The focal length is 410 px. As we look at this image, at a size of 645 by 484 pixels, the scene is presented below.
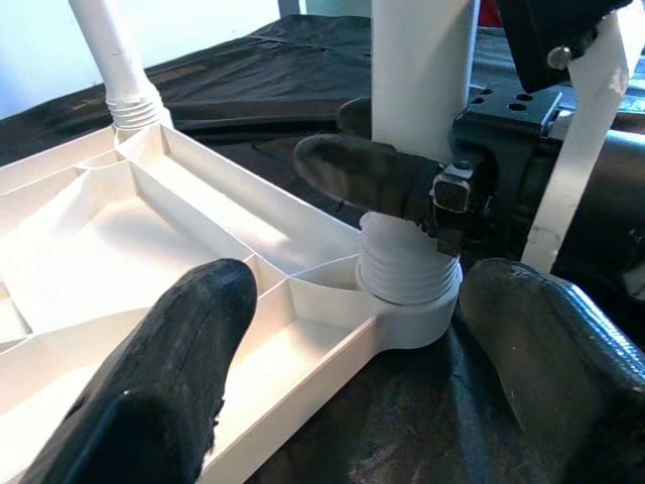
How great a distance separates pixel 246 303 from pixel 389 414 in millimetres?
111

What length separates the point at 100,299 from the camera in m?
0.23

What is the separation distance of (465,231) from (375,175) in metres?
0.04

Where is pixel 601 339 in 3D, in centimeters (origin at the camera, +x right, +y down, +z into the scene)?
(4.2, 1.5, 6.3)

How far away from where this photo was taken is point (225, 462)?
145mm

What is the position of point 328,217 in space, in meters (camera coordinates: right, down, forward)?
(0.001, -0.014, 0.239)

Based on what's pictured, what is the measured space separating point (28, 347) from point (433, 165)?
189 millimetres

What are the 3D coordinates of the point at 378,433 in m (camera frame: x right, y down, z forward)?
(0.022, 0.080, 0.171)

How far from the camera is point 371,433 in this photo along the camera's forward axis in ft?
0.56

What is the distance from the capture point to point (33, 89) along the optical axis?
489mm

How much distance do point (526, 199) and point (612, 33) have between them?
4.7 centimetres

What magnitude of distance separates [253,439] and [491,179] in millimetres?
125

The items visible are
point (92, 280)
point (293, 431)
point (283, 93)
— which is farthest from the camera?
point (283, 93)

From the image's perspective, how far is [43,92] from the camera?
0.50 m

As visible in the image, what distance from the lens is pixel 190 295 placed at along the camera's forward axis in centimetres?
7.5

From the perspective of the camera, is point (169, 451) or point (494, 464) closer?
point (169, 451)

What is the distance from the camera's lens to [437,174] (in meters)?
0.14

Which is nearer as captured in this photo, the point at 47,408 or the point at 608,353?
the point at 608,353

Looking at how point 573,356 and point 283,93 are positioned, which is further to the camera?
point 283,93

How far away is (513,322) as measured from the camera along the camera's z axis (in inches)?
3.20

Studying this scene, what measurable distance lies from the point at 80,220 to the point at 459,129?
0.26 metres

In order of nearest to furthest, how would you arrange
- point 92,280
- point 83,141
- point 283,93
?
point 92,280 → point 83,141 → point 283,93

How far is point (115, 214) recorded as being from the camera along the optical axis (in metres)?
0.30
